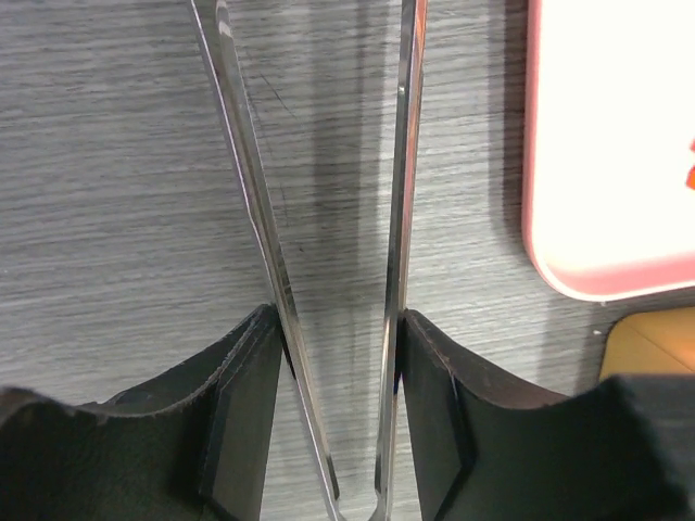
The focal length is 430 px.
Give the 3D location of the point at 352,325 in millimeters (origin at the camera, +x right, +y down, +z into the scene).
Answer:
(2, 24, 164)

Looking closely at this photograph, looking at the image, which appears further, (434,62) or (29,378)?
(29,378)

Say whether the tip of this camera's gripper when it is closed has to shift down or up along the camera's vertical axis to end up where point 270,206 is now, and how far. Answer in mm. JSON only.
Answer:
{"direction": "up", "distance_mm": 37}

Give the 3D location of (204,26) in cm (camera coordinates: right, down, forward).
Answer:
(-4.1, -6.8, 12.1)

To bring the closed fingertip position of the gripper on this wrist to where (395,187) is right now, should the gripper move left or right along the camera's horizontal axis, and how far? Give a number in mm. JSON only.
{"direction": "right", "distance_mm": 19}

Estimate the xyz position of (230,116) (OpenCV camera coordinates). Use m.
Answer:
(-0.036, -0.045, 0.131)

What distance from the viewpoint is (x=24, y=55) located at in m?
0.119

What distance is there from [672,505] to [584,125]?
0.463ft

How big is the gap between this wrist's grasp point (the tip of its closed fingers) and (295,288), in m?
0.019

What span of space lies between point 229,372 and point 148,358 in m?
0.089

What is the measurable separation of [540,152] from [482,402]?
0.099 m

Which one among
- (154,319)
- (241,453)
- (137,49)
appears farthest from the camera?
(154,319)

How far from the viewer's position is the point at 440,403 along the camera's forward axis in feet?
0.281

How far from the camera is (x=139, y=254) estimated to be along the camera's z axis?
14.4cm

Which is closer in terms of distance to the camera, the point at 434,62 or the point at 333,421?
the point at 434,62

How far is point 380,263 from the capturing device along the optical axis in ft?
0.512

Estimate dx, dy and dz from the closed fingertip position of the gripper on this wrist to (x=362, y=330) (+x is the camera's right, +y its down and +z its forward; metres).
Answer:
(0.009, 0.008, 0.017)

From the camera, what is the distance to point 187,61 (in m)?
0.124

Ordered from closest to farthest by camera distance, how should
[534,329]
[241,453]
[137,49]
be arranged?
[241,453]
[137,49]
[534,329]

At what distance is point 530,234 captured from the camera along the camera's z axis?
146mm

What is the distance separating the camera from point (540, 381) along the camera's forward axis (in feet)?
0.613

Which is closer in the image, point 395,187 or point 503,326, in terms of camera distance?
point 395,187

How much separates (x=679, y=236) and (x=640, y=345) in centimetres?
4.6

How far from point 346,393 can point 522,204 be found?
0.330 ft

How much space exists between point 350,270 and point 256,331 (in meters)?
0.050

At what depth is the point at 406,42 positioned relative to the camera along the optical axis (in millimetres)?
129

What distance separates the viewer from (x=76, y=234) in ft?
0.456
